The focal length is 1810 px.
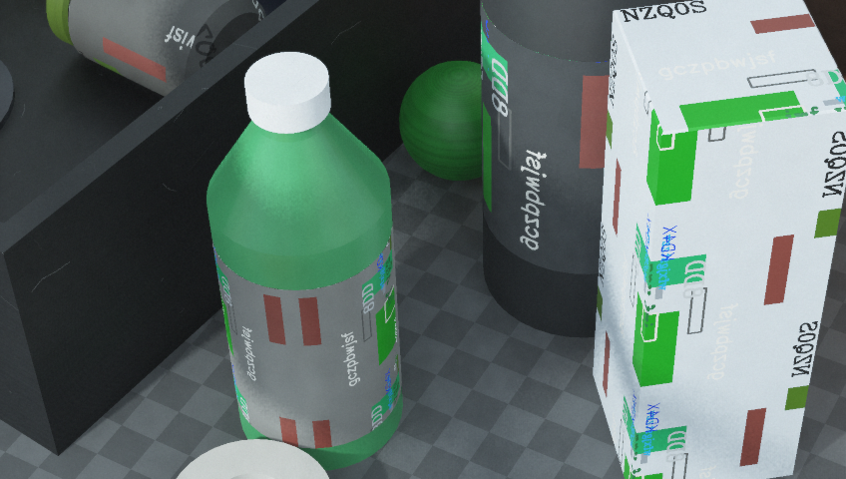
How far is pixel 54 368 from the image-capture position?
72.8 centimetres

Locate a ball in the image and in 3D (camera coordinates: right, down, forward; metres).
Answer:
[445, 121], at (0.010, -0.054, 0.830)

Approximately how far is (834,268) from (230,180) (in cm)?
30.2

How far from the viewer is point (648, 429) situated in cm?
70.1

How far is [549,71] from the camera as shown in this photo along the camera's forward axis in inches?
27.35

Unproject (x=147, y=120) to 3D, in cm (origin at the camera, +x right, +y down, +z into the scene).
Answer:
(-11.0, -4.8, 72.4)

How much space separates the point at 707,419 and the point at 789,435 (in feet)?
0.128

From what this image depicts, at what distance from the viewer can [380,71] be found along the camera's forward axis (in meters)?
0.844

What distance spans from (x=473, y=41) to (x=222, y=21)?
0.128 m

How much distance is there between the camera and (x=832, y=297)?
807 millimetres

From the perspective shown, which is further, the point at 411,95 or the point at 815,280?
the point at 411,95

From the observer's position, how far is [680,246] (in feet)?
2.074

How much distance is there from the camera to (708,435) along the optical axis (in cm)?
71.0

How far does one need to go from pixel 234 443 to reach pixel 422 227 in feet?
0.535

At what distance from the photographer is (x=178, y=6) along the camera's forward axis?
870mm

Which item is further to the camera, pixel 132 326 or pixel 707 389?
pixel 132 326

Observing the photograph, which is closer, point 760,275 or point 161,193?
point 760,275

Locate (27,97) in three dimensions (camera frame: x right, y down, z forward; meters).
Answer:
(-0.201, -0.072, 0.919)
